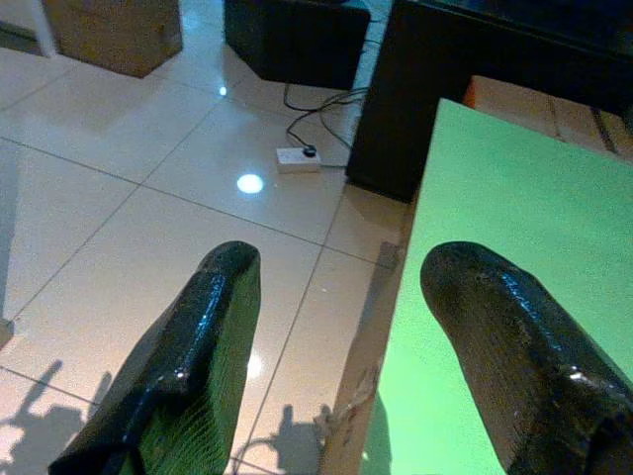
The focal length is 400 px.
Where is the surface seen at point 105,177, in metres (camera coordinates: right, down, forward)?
(-0.547, -0.143, 1.025)

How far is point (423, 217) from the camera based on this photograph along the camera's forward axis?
0.367 meters

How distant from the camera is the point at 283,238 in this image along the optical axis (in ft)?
3.250

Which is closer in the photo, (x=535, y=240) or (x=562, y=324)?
(x=562, y=324)

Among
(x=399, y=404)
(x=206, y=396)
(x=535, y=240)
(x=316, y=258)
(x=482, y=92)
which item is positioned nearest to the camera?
(x=206, y=396)

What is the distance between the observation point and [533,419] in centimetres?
6.2

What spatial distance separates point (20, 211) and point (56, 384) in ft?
1.441

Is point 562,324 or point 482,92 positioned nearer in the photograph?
point 562,324

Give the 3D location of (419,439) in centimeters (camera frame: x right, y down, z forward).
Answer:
(6.3, 12.8, 24.6)

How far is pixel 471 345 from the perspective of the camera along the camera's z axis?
82mm

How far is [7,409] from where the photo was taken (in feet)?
2.264

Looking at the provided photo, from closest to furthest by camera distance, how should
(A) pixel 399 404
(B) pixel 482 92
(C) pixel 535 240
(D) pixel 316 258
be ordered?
(A) pixel 399 404 < (C) pixel 535 240 < (B) pixel 482 92 < (D) pixel 316 258

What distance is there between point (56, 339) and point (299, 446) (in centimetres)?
50.5

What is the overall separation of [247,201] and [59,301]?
47.4 cm

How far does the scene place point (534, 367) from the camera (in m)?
0.062

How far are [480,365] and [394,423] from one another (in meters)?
0.197

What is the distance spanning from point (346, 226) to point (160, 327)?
3.256ft

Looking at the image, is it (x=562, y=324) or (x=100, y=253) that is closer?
(x=562, y=324)

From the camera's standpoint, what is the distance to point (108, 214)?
0.955m

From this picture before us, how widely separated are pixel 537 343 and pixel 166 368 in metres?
0.057

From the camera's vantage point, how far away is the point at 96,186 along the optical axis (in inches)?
39.45

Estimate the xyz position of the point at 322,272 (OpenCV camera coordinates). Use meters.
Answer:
(0.012, 0.094, 0.949)

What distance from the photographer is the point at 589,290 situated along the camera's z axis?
348mm
